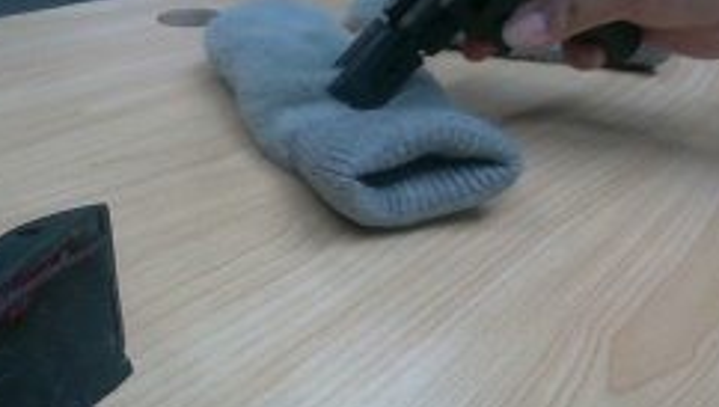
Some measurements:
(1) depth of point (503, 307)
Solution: Around 21.6 centimetres.
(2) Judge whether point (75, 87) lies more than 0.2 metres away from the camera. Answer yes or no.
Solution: Yes.
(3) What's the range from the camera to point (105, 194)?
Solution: Around 26.9 centimetres.
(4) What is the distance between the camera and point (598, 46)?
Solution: That's 30.0 centimetres.
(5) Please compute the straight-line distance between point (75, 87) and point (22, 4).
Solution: I get 127.6 centimetres.
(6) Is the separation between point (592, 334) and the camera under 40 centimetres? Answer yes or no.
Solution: Yes.
